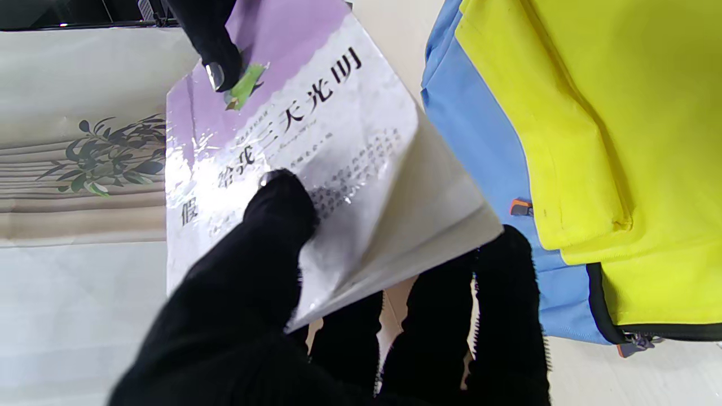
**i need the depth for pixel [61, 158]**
70.1 cm

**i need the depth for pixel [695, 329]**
17.2 cm

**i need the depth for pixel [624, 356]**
23.8 cm

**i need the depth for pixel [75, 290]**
51.2 cm

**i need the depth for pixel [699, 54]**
15.6 cm

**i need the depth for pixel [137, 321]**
48.2 cm

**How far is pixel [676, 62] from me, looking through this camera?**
16.6 cm

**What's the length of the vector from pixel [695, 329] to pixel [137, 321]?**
62.3 cm

